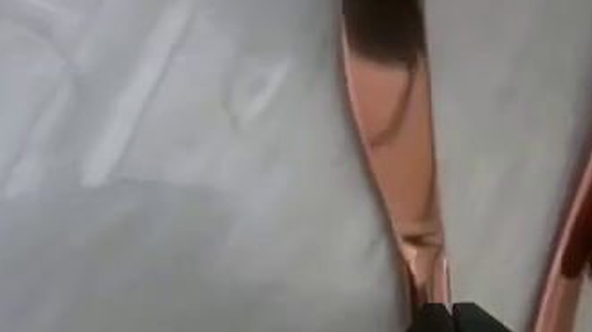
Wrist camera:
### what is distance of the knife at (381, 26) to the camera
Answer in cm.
12.8

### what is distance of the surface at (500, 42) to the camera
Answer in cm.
14.3

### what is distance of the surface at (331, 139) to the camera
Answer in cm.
13.0

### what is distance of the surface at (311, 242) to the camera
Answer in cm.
12.5

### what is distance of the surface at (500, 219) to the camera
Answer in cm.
13.7

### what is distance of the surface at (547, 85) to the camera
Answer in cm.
14.5

